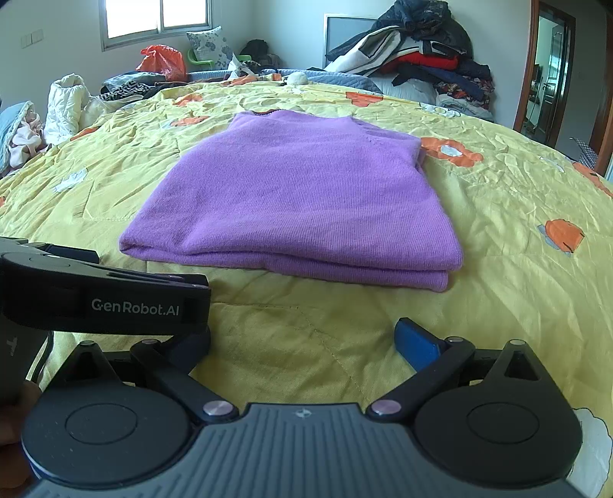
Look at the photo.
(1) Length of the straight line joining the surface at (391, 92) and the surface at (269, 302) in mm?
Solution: about 1952 mm
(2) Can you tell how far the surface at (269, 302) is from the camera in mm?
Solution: about 161 mm
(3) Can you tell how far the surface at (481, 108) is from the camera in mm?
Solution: about 1502 mm
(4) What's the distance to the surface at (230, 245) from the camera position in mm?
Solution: about 173 mm
